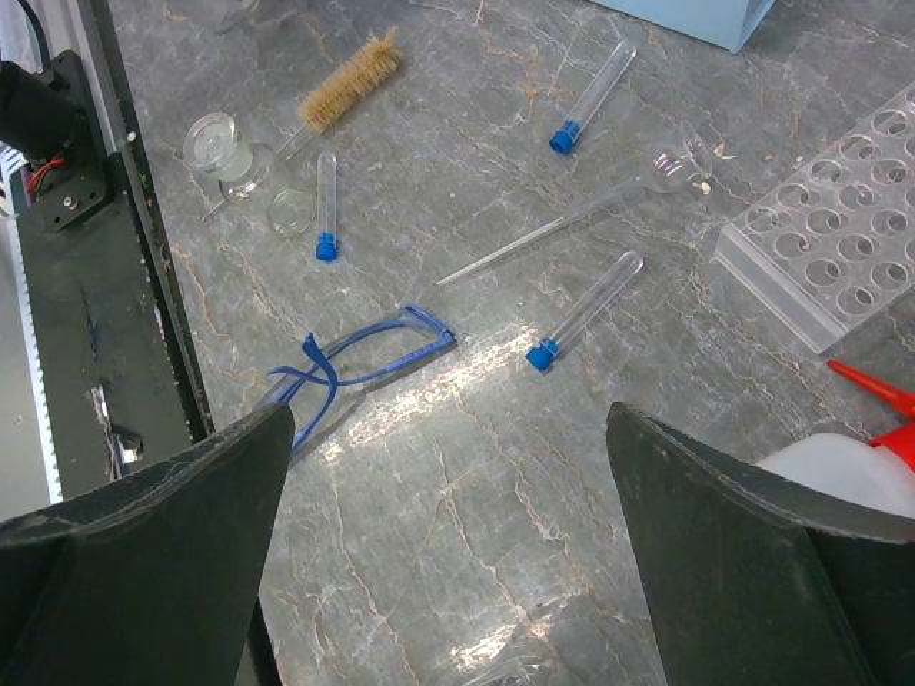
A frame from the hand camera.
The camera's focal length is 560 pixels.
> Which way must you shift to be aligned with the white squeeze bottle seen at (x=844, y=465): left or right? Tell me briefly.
From what I can see, right.
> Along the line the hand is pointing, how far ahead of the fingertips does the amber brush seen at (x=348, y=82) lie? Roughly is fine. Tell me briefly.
33 cm forward.
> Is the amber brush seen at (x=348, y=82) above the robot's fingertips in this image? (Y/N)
Y.
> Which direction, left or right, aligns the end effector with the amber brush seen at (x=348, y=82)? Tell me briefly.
Left, judging by the image.
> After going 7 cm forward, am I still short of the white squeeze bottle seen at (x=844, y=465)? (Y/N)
N
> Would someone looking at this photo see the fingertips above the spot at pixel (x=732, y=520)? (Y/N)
Y.
